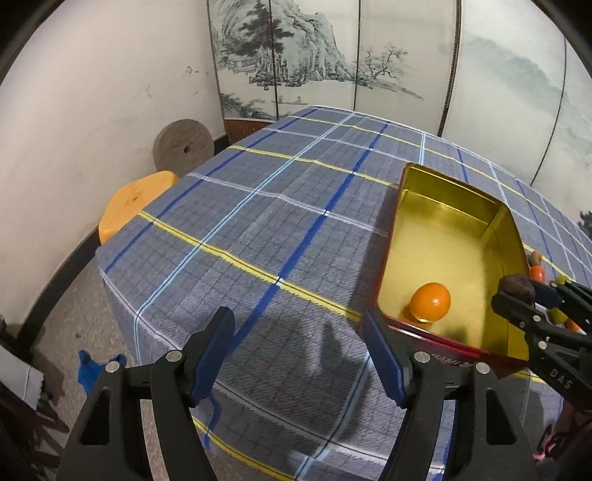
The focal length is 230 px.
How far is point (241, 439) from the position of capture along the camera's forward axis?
121mm

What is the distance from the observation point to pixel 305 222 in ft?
0.86

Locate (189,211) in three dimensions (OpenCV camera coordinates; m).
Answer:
(-0.145, -0.053, 0.282)

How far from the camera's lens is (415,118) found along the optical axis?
759 millimetres

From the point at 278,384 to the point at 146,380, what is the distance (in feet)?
0.36

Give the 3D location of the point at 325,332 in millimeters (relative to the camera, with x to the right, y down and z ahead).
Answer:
(24, 68, 179)

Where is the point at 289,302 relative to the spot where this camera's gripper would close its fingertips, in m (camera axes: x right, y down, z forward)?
(-0.005, 0.012, 0.067)

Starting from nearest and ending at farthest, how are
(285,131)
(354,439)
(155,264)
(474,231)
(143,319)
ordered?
(354,439) < (143,319) < (155,264) < (474,231) < (285,131)

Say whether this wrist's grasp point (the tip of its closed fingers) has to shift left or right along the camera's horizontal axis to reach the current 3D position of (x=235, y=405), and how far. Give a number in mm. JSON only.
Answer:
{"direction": "left", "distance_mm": 45}

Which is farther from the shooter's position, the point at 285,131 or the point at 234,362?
the point at 285,131

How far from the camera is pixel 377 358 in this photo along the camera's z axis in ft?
0.28

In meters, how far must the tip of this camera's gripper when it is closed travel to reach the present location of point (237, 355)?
0.08

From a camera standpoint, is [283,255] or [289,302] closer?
[289,302]

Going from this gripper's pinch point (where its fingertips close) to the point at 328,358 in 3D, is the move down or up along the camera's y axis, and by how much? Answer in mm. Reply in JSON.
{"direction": "down", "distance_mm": 51}

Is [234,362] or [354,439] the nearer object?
[354,439]

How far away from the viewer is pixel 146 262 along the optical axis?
9.00 inches

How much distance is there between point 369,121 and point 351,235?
44.0 centimetres

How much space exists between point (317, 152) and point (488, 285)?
34.1cm

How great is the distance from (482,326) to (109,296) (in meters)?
0.42

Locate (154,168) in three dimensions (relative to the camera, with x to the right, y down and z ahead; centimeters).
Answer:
(-93.8, -54.2, 122.8)

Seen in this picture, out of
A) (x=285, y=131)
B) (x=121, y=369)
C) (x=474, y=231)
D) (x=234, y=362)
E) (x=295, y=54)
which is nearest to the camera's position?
(x=121, y=369)

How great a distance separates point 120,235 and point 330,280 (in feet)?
0.97

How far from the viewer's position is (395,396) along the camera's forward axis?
0.06m

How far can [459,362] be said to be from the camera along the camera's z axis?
0.13 metres

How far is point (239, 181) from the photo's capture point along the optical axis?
32.4 centimetres

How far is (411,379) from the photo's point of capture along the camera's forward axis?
6.3 cm

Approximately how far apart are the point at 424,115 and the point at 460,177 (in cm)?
59.9
